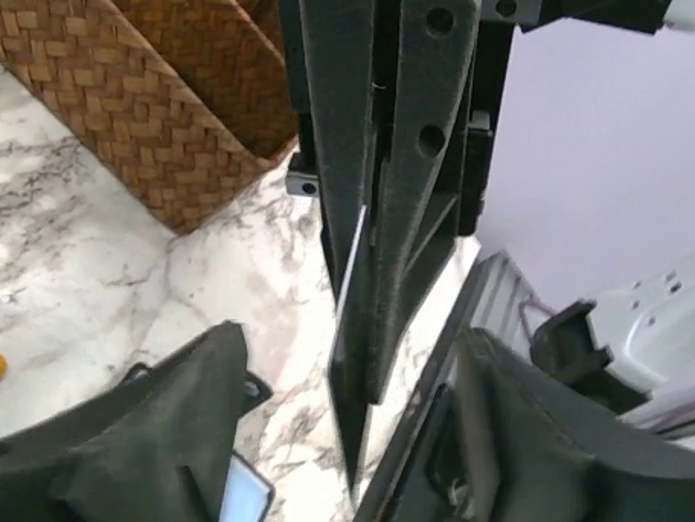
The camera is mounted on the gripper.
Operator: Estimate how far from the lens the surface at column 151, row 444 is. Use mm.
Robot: The surface at column 151, row 444 sits about 87 millimeters away.
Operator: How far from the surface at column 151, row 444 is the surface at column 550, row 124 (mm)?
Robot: It comes to 678 millimeters.
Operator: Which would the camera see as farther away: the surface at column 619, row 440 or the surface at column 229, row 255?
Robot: Farther: the surface at column 229, row 255
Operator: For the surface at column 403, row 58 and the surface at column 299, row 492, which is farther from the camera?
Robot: The farther one is the surface at column 299, row 492.
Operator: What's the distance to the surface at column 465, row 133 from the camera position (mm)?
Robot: Looks like 197 millimeters.
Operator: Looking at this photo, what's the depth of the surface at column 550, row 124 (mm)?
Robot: It's roughly 683 millimeters from the lens.
